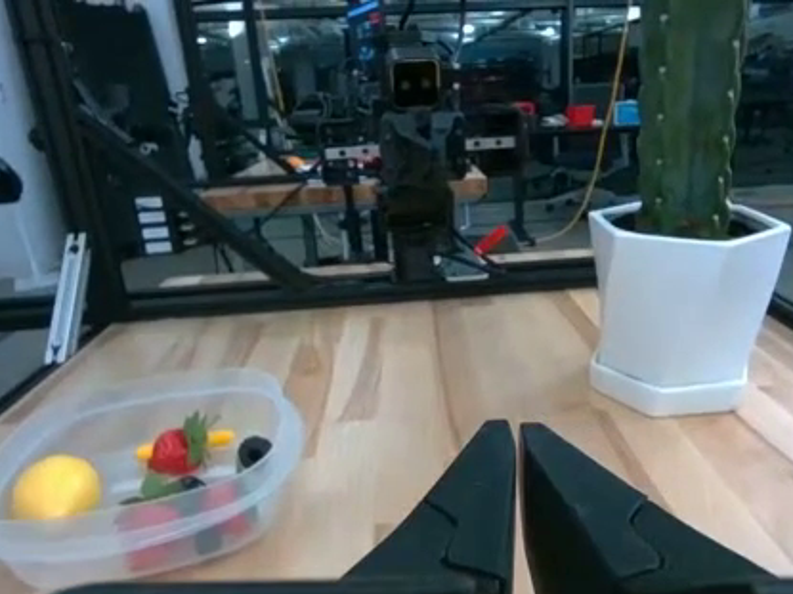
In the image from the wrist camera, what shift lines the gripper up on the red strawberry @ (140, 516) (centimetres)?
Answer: 17.6cm to the left, 13.6cm down
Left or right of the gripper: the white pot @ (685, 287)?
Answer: right
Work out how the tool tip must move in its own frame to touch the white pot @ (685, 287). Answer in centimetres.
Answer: 13.6cm to the right, 6.0cm down, 32.0cm forward
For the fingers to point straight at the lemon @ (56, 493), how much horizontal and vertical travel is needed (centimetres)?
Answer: 24.6cm to the left, 14.9cm down
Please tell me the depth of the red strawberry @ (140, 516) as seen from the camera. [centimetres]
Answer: approximately 31.0cm
